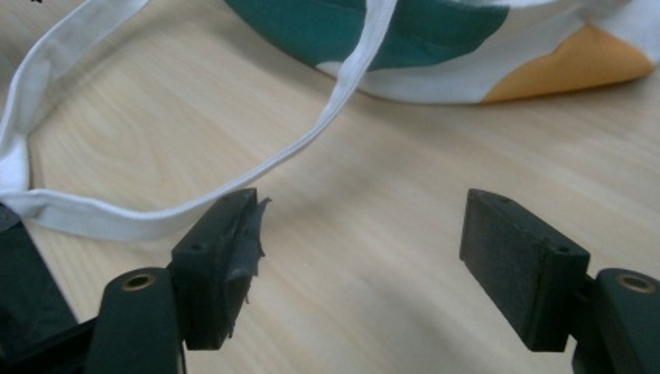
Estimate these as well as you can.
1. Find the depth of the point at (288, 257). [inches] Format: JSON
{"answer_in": 6.2}
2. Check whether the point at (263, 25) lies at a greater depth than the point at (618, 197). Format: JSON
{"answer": true}
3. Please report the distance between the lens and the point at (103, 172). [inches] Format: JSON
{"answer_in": 7.9}
